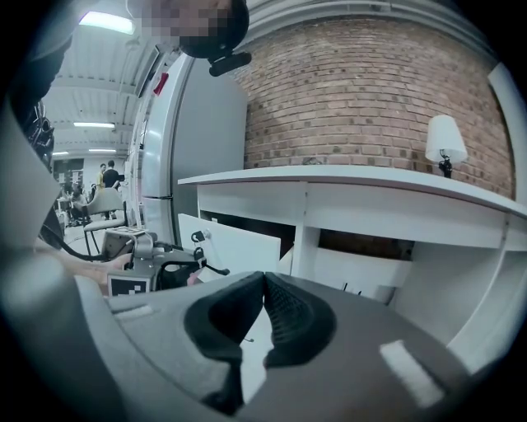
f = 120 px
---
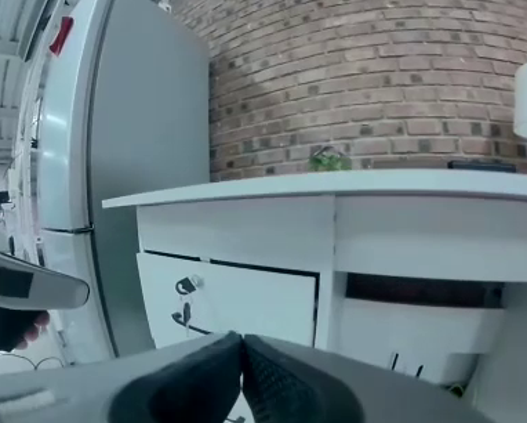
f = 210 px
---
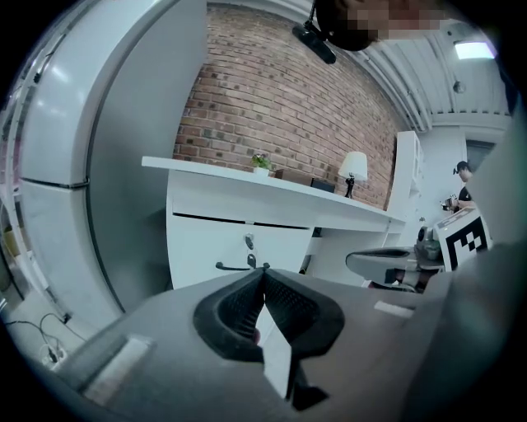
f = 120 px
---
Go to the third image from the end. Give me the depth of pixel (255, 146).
Measured from the camera, pixel (255, 146) is 864 mm away.
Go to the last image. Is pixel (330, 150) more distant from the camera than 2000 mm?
No
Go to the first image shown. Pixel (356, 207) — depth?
From where the picture was taken, pixel (356, 207) is about 169 mm away.
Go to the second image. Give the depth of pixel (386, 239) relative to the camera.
The depth of pixel (386, 239) is 185 mm.
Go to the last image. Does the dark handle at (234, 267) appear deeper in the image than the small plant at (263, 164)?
No
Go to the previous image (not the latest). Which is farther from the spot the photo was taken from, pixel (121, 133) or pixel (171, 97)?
Of the two, pixel (121, 133) and pixel (171, 97), the farther is pixel (171, 97).
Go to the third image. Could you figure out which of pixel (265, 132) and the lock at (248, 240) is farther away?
Checking pixel (265, 132) against the lock at (248, 240), the farther from the camera turns out to be pixel (265, 132).
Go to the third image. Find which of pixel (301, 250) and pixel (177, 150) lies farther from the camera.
Ranking pixel (301, 250) and pixel (177, 150) by depth, the farther comes out as pixel (177, 150).
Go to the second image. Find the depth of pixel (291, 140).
The estimated depth of pixel (291, 140) from the camera is 771 mm.
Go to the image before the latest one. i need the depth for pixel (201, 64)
The z-distance from the camera to pixel (201, 64) is 797 mm.
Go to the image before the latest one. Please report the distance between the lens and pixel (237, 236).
The camera depth at pixel (237, 236) is 241 mm.
